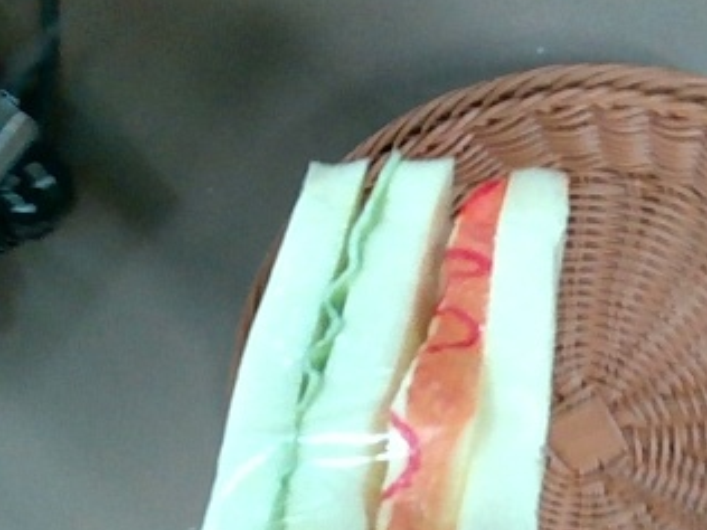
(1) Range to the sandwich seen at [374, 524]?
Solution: 110 mm.
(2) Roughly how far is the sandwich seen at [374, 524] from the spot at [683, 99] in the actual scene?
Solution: approx 231 mm
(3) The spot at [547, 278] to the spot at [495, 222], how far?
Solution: 13 mm or so.
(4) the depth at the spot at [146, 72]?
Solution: The spot at [146, 72] sits about 427 mm away.
